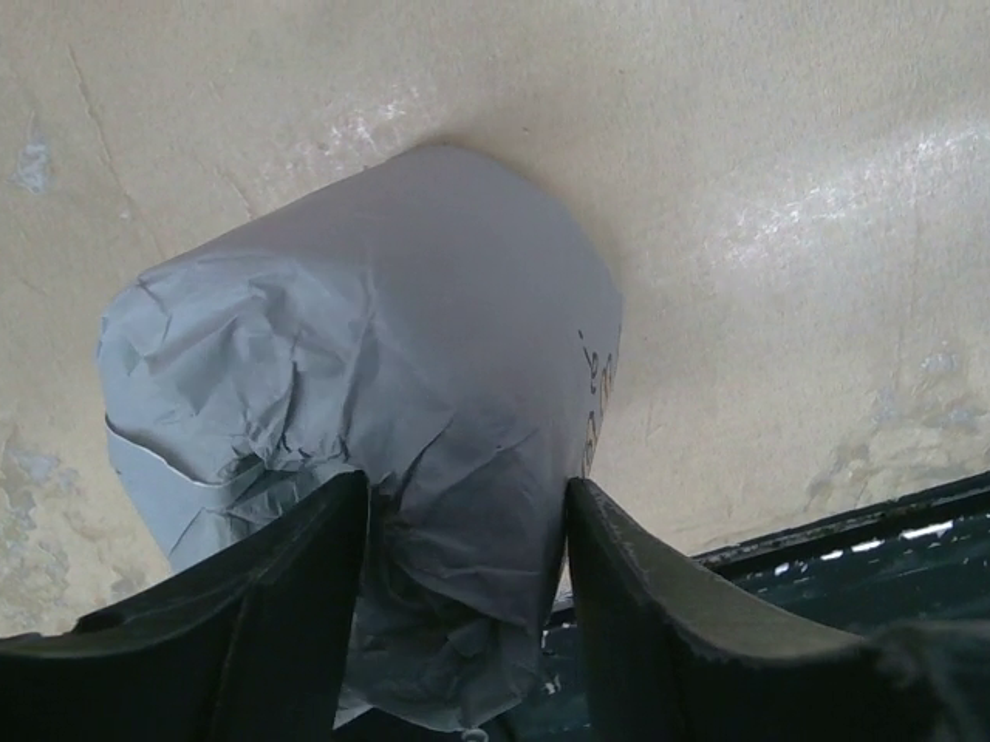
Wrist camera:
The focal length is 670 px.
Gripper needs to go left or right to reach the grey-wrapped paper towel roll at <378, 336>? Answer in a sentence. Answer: In this image, the grey-wrapped paper towel roll at <378, 336> sits on the gripper's left.
